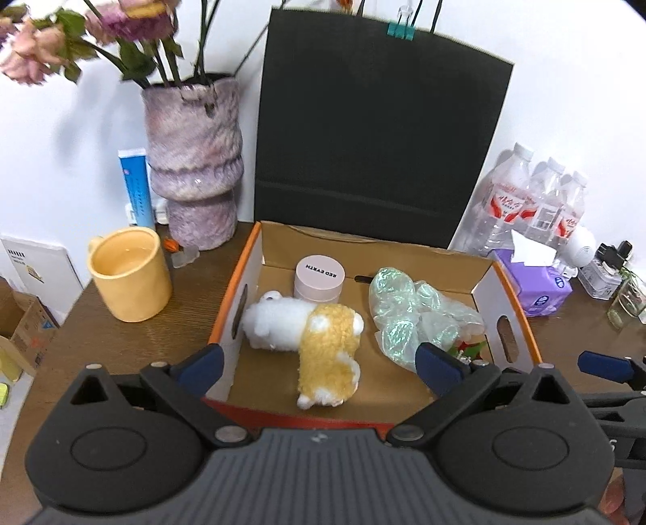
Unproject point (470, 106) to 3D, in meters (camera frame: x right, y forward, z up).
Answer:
(0.153, 0.245, 0.168)

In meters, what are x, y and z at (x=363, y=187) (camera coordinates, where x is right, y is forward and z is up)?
(0.048, 0.324, 0.093)

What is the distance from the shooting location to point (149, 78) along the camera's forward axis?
0.26m

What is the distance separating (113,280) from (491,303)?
45.7 centimetres

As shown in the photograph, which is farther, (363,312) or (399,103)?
(363,312)

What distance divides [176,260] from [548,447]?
425mm

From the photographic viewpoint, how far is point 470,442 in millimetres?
52

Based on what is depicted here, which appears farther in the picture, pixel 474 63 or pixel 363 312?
pixel 363 312

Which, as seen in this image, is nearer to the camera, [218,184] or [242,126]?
[218,184]

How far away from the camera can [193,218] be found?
1.240 ft

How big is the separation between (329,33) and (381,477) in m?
0.31

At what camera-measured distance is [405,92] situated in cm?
24.9

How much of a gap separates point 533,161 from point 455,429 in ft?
1.65

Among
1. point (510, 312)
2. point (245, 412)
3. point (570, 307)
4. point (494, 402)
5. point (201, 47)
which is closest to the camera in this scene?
point (494, 402)

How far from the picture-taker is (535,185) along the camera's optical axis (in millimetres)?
381

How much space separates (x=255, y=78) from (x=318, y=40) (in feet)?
0.49

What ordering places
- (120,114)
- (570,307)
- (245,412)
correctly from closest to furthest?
(245,412), (120,114), (570,307)

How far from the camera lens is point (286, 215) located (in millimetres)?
354

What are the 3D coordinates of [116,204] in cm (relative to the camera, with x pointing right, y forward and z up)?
(-40.5, 49.3, 13.4)

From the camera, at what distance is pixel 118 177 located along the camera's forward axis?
0.45 m

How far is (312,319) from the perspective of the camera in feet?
0.92

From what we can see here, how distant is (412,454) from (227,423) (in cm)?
4.3

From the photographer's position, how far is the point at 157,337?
0.989 feet
